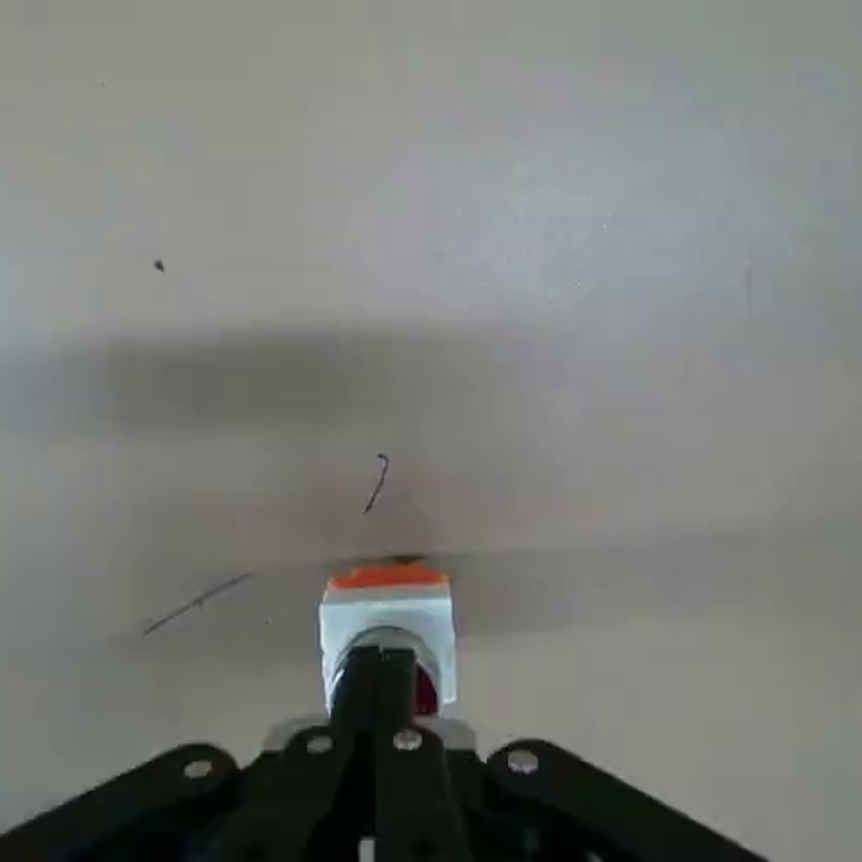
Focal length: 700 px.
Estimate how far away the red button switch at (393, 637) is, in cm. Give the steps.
Actual size ≈ 3.8 cm
Endpoints: (320, 637), (453, 637)
Size in pixels = 453 − 320 = 133 px
Distance from the camera = focal length × actual size / size in pixels = 700 × 3.8 / 133 = 20.0 cm
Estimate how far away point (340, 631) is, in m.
0.194
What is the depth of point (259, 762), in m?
0.104
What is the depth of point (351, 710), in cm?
12.0
